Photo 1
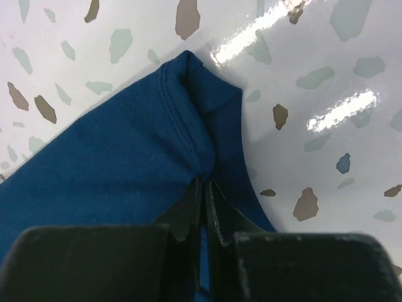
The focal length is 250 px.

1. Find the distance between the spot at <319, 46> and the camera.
0.109 m
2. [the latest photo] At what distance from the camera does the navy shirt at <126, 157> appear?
0.157 m
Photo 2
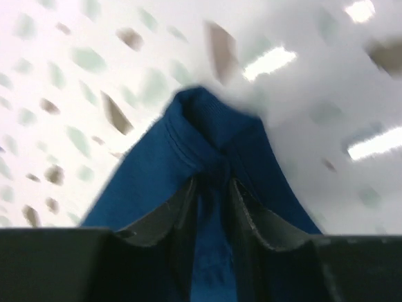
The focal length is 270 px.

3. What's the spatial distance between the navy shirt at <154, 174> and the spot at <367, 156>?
0.111 m
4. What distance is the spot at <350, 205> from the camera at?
0.132 m
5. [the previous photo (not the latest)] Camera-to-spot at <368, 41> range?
0.104 m
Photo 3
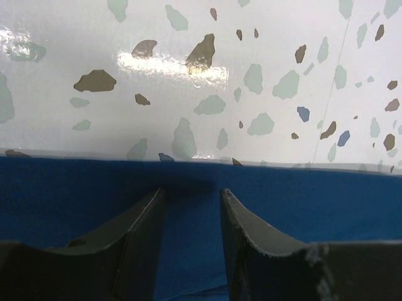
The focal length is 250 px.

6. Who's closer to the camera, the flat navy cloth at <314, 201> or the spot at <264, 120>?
the spot at <264, 120>
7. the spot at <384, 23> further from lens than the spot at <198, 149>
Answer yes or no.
yes
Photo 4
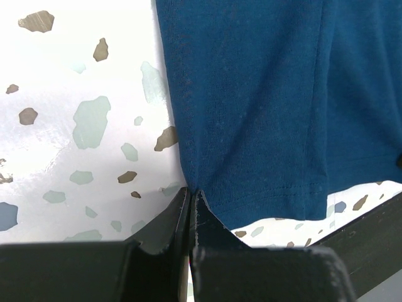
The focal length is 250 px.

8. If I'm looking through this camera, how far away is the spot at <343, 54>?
0.157 m
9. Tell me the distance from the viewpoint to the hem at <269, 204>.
0.175 m
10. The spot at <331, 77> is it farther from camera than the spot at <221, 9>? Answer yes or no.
yes
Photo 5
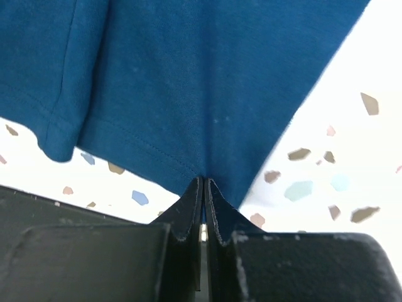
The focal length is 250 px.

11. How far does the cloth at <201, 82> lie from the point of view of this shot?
0.136 m
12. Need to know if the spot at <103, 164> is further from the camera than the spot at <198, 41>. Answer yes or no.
yes
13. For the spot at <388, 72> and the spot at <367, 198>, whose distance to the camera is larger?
the spot at <367, 198>
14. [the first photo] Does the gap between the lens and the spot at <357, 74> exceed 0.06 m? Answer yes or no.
yes
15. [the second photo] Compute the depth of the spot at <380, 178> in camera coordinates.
0.123 m
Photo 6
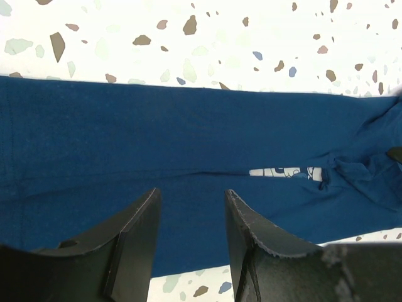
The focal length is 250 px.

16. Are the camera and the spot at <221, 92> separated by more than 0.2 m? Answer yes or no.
yes
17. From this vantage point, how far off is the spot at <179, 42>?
0.268 m
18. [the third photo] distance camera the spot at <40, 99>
0.113 m
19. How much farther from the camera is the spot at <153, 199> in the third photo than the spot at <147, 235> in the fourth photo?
0.041 m
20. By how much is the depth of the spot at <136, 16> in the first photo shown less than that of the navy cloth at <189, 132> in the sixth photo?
0.144 m
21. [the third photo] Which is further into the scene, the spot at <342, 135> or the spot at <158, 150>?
the spot at <342, 135>
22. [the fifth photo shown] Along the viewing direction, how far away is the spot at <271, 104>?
0.140 m
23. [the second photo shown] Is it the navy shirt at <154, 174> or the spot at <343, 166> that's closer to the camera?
the spot at <343, 166>
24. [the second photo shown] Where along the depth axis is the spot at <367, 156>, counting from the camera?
0.122 m
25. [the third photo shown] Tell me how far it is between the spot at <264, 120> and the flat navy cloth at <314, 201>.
0.092 m
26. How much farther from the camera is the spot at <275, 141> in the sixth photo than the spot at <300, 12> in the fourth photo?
0.176 m
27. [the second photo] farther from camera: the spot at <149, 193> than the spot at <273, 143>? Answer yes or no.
yes
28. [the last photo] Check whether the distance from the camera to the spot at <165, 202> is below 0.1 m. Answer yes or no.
no
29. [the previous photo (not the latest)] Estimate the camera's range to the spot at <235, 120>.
0.144 m
